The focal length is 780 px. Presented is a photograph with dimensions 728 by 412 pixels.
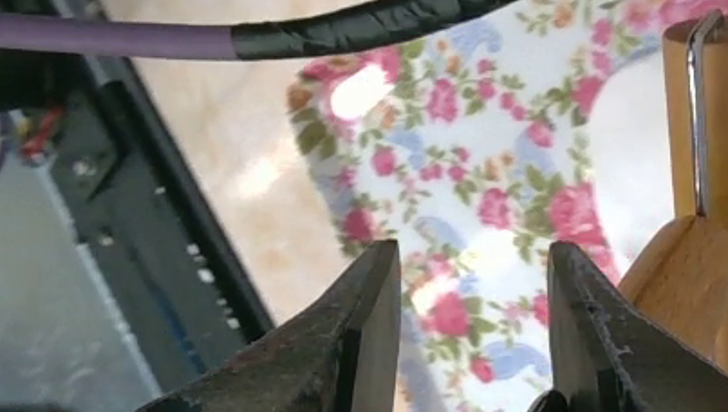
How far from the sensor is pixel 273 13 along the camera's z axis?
0.41 metres

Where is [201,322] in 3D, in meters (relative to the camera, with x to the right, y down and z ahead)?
(-0.102, 0.074, 0.535)

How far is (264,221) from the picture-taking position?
0.46m

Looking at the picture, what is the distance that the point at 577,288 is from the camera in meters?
0.12

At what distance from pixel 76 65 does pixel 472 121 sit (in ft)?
1.04

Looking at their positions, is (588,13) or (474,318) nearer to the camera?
(474,318)

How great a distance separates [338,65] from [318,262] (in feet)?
0.38

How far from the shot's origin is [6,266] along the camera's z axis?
713mm

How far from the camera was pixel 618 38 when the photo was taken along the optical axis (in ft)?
0.92

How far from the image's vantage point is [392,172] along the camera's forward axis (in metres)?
0.38

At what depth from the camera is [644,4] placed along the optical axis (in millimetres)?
270

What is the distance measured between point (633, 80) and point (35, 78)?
16.70 inches

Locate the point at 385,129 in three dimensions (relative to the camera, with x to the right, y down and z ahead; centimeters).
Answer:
(1.1, -3.7, 37.6)

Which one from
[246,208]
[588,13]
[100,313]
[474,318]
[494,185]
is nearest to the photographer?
[474,318]

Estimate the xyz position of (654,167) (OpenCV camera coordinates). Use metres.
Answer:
(0.108, -0.014, 0.279)

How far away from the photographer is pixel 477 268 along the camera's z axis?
124 mm

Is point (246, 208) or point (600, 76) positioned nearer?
point (600, 76)

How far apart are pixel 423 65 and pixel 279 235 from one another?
0.15m

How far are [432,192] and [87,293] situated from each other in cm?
35.7

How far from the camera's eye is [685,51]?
18.2 centimetres

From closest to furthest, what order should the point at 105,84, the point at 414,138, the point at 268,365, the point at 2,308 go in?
the point at 268,365
the point at 414,138
the point at 105,84
the point at 2,308

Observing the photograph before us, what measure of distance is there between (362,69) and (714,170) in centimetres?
21.9

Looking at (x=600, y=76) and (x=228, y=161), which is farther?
(x=228, y=161)
